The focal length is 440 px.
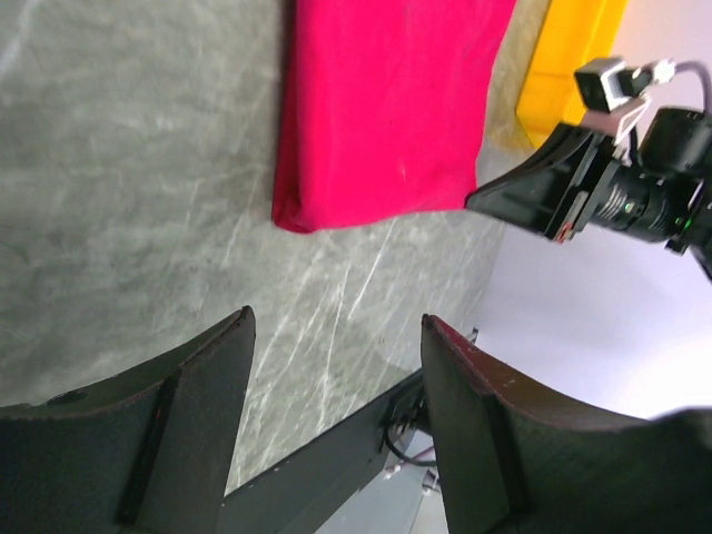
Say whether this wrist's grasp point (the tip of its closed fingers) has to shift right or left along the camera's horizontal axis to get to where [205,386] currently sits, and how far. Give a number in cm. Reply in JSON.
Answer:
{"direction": "left", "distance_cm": 2.9}

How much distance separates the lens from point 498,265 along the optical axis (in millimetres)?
786

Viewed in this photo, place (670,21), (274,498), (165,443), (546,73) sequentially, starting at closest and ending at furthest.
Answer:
(165,443), (274,498), (546,73), (670,21)

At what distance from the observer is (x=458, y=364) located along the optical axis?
98mm

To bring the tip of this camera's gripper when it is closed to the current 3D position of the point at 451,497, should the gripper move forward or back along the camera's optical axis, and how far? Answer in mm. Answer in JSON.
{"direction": "back", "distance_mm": 47}

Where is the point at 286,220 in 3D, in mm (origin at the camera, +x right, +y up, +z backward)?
(-34, 25, -221)

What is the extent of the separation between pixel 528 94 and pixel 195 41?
49.2 centimetres

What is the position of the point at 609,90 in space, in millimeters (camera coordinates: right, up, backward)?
(213, 150, -360)

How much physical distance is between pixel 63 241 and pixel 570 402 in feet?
0.489

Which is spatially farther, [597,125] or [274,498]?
[597,125]

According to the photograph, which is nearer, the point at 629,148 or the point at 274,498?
the point at 274,498

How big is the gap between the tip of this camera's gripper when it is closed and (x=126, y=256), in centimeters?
8.2

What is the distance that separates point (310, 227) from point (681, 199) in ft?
1.219

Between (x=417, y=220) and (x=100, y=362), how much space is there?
0.283 metres

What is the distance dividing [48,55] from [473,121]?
0.325 metres

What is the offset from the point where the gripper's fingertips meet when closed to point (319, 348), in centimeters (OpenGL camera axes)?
(-1.9, -3.9, -16.2)

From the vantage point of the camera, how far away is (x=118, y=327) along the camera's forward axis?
0.166m

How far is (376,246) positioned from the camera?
0.335m

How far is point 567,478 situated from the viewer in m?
0.052

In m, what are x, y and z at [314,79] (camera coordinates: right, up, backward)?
(-0.017, 0.083, -0.189)

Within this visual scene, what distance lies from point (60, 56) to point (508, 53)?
450mm

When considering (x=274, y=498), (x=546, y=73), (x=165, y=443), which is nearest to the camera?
(x=165, y=443)

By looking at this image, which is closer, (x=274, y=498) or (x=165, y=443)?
(x=165, y=443)

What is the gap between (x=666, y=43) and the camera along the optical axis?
0.659 m

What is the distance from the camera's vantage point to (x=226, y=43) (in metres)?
0.165

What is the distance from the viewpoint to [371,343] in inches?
15.27

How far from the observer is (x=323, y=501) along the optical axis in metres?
0.407
